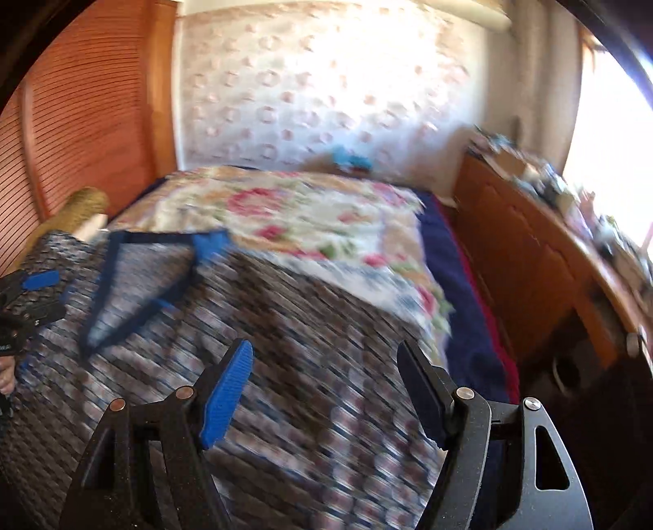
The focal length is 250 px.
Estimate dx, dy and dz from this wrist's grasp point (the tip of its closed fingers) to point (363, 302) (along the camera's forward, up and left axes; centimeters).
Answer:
(10.8, 1.3, -3.1)

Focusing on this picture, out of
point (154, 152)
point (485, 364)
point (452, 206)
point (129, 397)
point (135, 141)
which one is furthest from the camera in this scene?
point (452, 206)

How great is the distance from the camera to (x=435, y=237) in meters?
0.89

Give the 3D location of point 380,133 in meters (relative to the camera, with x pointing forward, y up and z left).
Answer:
(1.626, 1.060, -0.380)

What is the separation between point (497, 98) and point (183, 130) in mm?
2603

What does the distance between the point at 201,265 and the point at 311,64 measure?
1.85 metres

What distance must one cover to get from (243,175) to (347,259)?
873 millimetres

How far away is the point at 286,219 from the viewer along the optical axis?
0.90 meters

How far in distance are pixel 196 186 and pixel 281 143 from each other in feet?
3.09

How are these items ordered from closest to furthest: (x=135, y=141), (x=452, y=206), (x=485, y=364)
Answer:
(x=485, y=364)
(x=135, y=141)
(x=452, y=206)

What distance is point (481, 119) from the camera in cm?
138.8

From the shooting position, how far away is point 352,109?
1.53 meters

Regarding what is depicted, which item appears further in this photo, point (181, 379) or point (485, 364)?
point (485, 364)

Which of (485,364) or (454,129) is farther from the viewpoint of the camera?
(454,129)

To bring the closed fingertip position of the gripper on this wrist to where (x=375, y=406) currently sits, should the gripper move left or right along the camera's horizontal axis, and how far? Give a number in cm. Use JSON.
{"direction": "right", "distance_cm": 3.2}

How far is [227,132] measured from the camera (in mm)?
1708

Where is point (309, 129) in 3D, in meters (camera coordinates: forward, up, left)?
(1.669, 1.119, 0.148)

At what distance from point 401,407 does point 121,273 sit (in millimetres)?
338

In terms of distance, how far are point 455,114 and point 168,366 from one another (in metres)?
2.07

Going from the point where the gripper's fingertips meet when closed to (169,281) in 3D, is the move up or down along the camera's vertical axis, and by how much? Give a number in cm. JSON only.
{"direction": "up", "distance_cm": 3.2}

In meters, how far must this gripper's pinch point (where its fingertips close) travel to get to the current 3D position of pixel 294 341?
0.07

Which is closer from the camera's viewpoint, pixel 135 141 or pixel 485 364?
pixel 485 364

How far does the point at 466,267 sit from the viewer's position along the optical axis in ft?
2.50

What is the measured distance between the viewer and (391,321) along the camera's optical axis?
22.4 cm

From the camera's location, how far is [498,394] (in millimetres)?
415

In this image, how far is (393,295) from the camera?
0.26m

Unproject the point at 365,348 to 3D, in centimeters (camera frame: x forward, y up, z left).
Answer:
(19.8, -5.7, -3.0)
